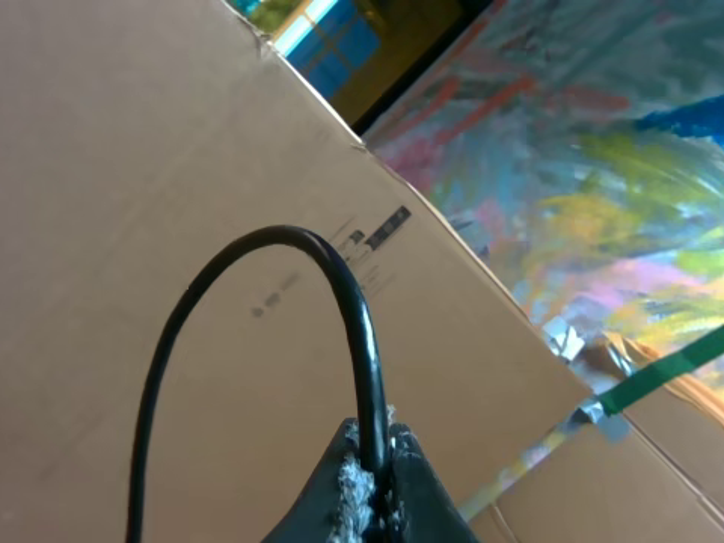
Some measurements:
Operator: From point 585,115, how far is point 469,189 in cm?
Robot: About 42.2 cm, straight-line.
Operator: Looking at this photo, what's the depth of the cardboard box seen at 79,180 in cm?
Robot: The cardboard box seen at 79,180 sits about 46.3 cm away.
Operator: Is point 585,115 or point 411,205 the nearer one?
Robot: The nearer one is point 411,205.
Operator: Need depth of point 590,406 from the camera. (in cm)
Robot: Around 96.1 cm.
